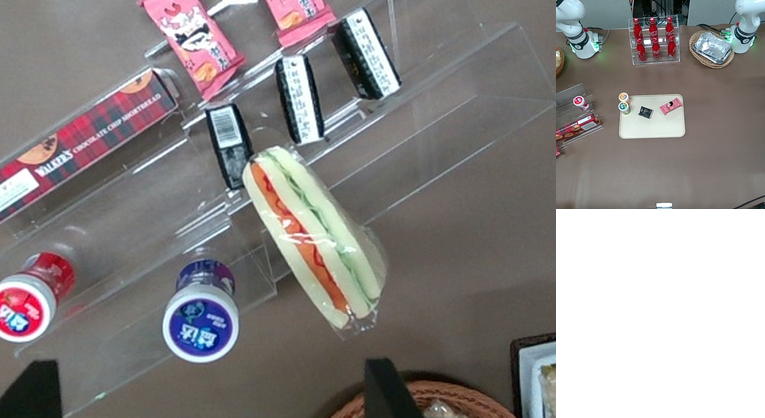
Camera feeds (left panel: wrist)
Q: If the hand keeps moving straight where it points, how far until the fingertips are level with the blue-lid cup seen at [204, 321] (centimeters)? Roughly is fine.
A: 20 centimeters
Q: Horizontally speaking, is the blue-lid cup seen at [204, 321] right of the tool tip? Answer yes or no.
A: no
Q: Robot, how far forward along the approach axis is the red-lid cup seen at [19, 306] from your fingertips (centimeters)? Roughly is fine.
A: 26 centimeters
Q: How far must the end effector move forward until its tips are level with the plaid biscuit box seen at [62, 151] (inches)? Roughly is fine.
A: 12 inches
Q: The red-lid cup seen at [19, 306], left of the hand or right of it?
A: left
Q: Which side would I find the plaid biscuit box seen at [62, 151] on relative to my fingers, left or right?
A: left
